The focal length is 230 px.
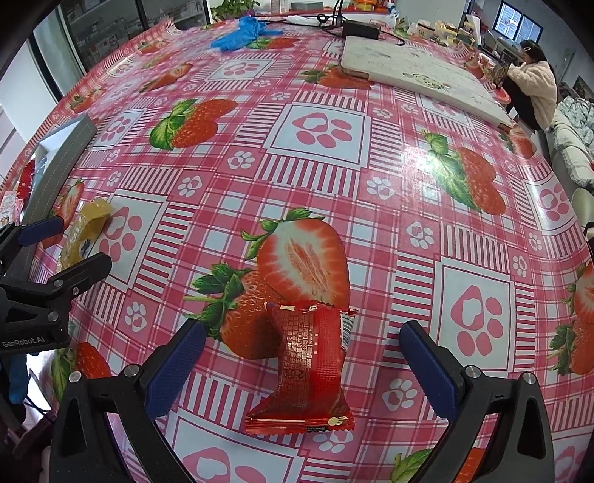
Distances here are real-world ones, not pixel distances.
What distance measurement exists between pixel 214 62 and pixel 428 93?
0.295m

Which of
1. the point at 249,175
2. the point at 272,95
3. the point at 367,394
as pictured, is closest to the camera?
the point at 367,394

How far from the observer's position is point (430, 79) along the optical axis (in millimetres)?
210

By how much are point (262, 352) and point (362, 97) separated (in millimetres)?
234

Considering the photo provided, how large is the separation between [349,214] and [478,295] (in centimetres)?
10.0

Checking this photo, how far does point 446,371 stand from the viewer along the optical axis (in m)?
0.060

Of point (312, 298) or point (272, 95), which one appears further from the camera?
point (272, 95)

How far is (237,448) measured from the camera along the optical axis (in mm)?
81

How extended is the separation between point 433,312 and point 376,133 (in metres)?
0.141

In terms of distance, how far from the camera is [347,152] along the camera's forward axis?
159mm

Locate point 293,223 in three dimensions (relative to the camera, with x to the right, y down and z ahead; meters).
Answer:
(-0.002, -0.011, 0.135)

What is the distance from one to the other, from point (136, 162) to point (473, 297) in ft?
0.924

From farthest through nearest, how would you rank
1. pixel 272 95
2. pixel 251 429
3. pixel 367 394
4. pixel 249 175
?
pixel 272 95 > pixel 249 175 > pixel 367 394 > pixel 251 429

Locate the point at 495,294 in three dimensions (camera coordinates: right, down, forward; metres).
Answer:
(0.133, 0.033, 0.111)

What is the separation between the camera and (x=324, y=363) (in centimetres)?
8.0

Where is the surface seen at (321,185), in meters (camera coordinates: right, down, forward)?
(0.016, -0.036, 0.146)

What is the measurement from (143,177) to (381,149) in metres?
0.192

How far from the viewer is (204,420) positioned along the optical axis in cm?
8.8

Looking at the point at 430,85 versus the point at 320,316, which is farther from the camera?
the point at 430,85

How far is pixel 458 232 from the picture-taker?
130mm

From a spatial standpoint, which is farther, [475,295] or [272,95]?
[272,95]

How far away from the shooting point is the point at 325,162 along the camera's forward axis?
15.4 cm

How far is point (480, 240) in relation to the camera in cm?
12.7
